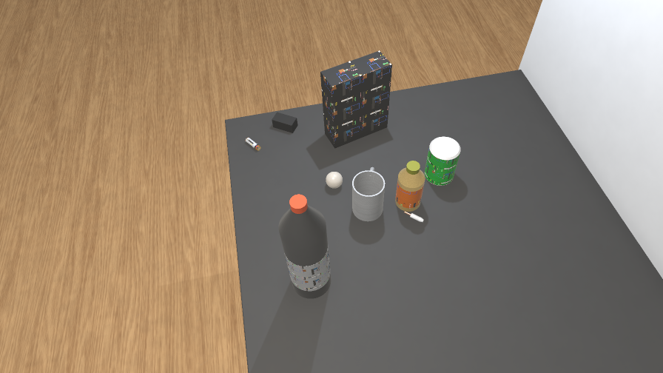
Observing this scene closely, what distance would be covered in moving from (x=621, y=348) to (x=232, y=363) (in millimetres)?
1404

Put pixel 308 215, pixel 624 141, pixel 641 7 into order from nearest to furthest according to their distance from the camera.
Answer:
1. pixel 308 215
2. pixel 641 7
3. pixel 624 141

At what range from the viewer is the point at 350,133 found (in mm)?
1273

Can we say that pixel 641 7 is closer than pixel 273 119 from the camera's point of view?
Yes

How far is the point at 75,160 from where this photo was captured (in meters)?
2.557

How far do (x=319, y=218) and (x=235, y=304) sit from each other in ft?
4.312

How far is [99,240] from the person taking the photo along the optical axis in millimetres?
2248

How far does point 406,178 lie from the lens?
108.0cm

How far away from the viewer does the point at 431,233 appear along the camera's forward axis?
1121mm

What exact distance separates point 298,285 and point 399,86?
2027mm

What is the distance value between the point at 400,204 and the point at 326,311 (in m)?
0.317

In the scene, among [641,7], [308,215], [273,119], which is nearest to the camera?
[308,215]

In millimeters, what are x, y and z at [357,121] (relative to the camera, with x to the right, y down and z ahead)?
(69, -171, 1251)

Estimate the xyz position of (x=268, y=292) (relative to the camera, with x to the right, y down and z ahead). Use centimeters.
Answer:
(-13.8, 23.5, 104.9)

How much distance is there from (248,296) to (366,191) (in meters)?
0.377

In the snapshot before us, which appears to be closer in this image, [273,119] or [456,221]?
[456,221]

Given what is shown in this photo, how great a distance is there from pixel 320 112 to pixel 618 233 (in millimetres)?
818

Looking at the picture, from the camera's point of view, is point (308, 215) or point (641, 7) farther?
point (641, 7)

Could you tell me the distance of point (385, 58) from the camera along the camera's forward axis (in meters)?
1.165

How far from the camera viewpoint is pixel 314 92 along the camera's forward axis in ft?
9.189

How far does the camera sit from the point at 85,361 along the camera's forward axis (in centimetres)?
191.2

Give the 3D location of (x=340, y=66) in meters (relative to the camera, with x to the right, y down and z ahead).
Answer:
(0.023, -0.293, 1.155)

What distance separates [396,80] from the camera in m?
2.833
